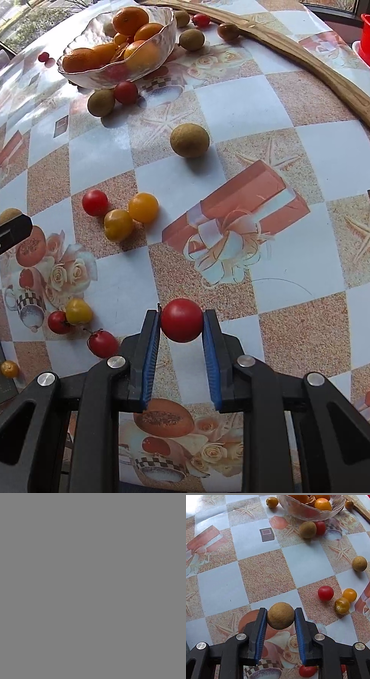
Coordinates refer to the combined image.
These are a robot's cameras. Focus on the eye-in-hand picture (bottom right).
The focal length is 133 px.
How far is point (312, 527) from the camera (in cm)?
18.8
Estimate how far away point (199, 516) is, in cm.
20.0
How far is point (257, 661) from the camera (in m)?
0.067
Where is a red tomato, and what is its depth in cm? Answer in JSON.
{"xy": [325, 592], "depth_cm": 16.8}
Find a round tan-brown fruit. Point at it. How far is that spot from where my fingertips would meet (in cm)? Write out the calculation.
Where the fingertips would meet: pixel (280, 612), depth ≈ 13.1 cm
Round tan-brown fruit: pixel (280, 618), depth ≈ 10.8 cm
Ahead = object depth − fingertip depth = 10.8 − 13.1 = -2.3 cm
Right of the fingertips ≈ 0.0 cm
Down from the fingertips ≈ 0.0 cm
Straight-line distance = √(ahead² + right² + down²) = √((-2.3)² + 0.0² + 0.0²) = 2.3 cm
